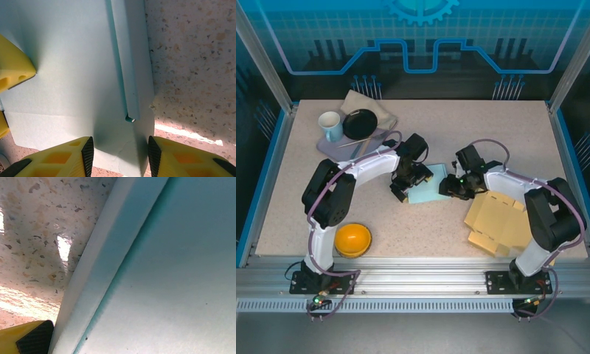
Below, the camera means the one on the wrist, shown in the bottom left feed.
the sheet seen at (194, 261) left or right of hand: Right.
